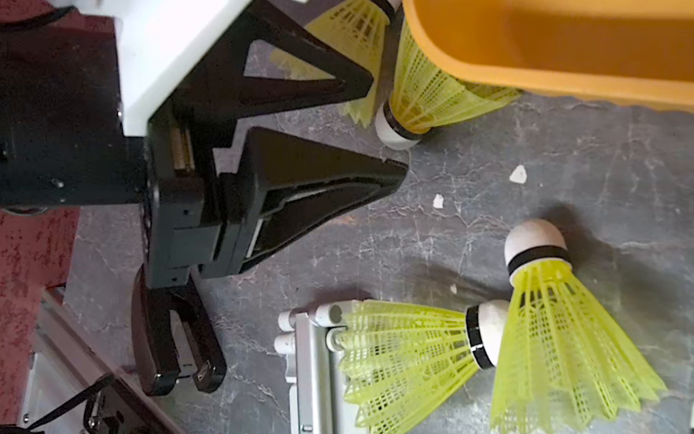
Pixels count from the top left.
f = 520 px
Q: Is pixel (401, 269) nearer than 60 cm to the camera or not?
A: Yep
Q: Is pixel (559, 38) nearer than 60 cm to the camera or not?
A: Yep
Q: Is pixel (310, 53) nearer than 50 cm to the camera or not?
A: Yep
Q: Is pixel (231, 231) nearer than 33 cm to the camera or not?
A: Yep
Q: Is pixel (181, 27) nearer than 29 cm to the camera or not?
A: Yep
